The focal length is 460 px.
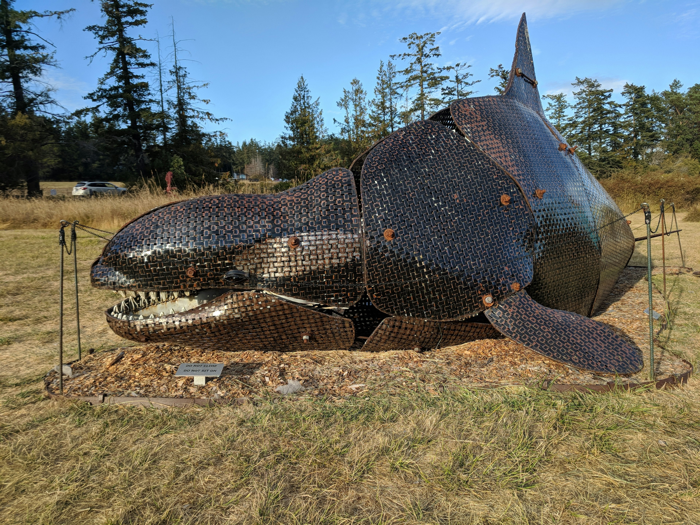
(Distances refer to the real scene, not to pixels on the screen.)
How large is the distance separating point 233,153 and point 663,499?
74285 millimetres

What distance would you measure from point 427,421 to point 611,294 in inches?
209

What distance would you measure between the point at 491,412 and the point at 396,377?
2.92 ft

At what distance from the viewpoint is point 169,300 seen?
4203mm

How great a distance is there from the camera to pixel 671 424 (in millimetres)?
3266

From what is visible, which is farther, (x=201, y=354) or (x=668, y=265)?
(x=668, y=265)

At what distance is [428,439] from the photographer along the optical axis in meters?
3.11

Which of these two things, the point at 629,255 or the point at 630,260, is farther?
the point at 630,260

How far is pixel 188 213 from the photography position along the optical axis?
3945 millimetres

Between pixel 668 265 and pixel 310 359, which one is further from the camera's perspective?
pixel 668 265

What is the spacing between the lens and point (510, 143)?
4.87m

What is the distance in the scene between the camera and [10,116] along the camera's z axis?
26.5 m

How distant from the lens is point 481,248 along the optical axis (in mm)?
4133

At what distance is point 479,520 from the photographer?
2.36 meters

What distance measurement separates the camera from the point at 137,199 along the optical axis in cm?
1692

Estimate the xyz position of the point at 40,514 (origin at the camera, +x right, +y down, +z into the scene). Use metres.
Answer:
(-1.60, 1.30, 2.37)

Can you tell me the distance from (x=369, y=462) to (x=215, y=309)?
1.81 metres

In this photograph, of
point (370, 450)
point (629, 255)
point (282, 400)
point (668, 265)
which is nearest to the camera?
point (370, 450)

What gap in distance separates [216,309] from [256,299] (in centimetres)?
35

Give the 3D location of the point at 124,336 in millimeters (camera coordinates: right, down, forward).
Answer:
(-1936, 632, 3914)

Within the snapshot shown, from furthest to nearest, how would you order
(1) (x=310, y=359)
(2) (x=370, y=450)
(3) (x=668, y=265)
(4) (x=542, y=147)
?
(3) (x=668, y=265), (4) (x=542, y=147), (1) (x=310, y=359), (2) (x=370, y=450)

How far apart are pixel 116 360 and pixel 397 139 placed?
3466 mm

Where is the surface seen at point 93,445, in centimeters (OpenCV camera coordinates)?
(-168, 120, 299)
